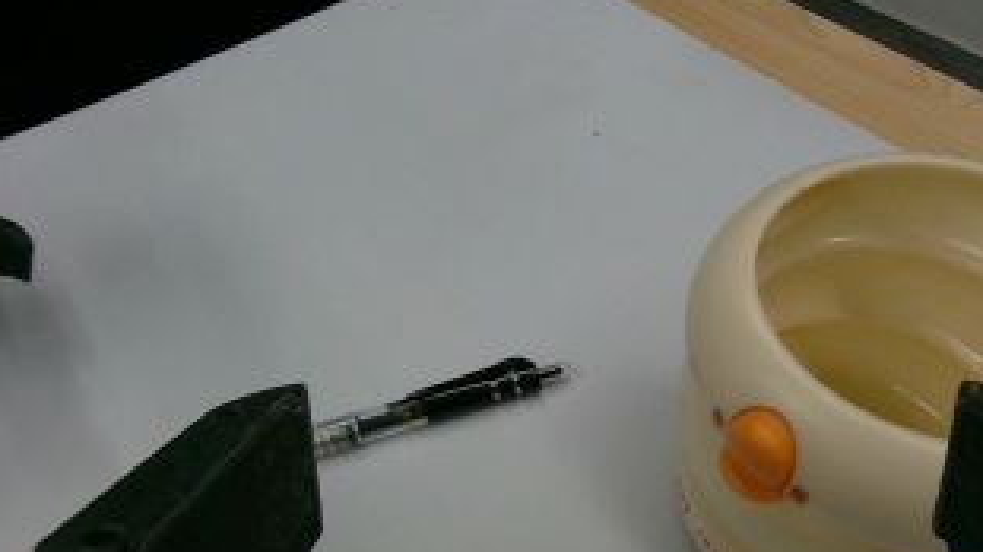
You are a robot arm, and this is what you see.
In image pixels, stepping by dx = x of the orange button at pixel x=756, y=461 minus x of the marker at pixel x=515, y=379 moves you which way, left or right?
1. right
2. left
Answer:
1
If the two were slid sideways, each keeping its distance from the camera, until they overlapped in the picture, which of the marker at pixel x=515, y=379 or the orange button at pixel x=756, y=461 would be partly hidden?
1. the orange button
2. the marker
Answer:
2
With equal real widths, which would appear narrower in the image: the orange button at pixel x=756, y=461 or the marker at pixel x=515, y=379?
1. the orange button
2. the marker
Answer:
2
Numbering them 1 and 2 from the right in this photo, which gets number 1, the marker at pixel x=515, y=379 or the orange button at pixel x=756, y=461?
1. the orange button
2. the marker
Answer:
1
